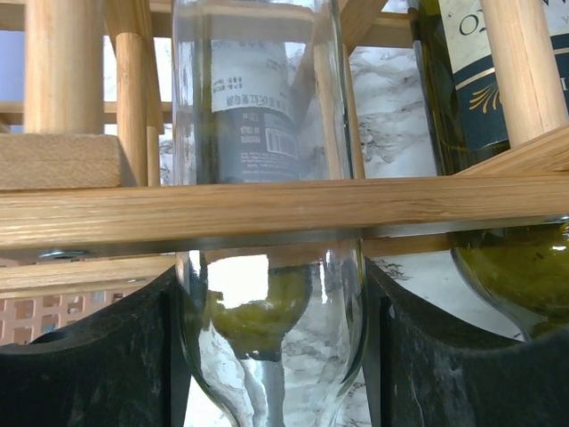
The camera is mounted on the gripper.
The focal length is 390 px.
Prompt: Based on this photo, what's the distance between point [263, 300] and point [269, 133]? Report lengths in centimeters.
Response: Somewhere around 4.1 centimeters.

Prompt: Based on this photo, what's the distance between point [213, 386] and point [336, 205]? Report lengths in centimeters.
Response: Somewhere around 6.3 centimeters.

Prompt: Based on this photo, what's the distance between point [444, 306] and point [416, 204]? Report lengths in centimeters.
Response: Somewhere around 19.9 centimeters.

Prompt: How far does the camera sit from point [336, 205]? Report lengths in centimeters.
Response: Depth: 6.6 centimeters.

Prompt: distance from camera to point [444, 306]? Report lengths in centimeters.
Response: 24.2 centimeters, roughly.

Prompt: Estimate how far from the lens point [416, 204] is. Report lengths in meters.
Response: It's 0.069 meters away.

